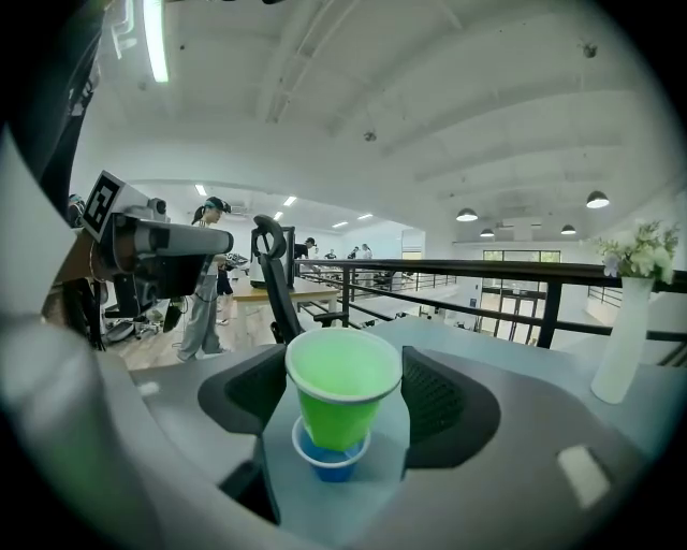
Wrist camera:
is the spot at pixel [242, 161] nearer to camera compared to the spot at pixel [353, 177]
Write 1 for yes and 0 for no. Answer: 1
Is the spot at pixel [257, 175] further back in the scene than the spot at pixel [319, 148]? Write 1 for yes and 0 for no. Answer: 0
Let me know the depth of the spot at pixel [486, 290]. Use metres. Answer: It's 5.64 m away.
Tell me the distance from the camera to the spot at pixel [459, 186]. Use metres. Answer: That's 3.81 m.
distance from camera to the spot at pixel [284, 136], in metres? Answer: Close to 2.34 m.
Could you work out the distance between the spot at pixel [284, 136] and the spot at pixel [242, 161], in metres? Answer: About 0.89 m, straight-line.
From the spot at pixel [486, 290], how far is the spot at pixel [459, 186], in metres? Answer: It's about 4.67 m.
